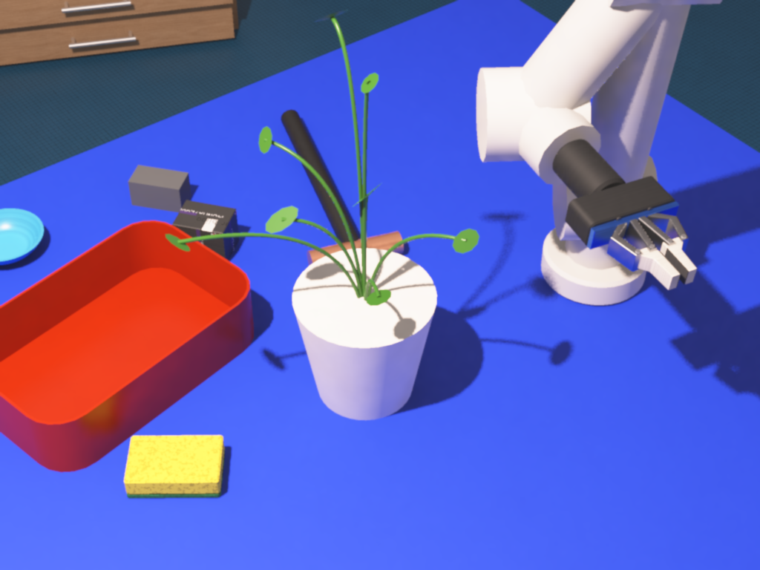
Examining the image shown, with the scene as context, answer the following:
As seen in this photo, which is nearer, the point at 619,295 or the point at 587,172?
the point at 587,172

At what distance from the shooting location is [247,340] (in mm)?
1442

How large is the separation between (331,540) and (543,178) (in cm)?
40.1

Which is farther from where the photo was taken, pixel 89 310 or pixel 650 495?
pixel 89 310

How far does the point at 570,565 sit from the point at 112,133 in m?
1.832

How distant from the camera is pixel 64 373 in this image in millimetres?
1415

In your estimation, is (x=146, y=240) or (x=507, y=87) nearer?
(x=507, y=87)

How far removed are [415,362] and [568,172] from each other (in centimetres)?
25.3

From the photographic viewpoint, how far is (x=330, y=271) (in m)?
1.347

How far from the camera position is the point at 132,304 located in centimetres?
149.3

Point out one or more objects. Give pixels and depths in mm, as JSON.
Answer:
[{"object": "hammer", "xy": [333, 217], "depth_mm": 1576}, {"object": "bin", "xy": [115, 340], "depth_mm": 1452}]

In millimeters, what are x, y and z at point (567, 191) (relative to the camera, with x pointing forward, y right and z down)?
(1417, 201, -100)

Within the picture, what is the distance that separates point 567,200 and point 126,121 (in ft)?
5.344

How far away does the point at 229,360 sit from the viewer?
4.692 feet

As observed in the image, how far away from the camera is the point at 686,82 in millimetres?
2957

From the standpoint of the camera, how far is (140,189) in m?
1.605

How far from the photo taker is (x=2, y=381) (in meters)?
1.406

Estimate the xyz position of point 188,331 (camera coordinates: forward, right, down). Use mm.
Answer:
(1462, -212, 51)
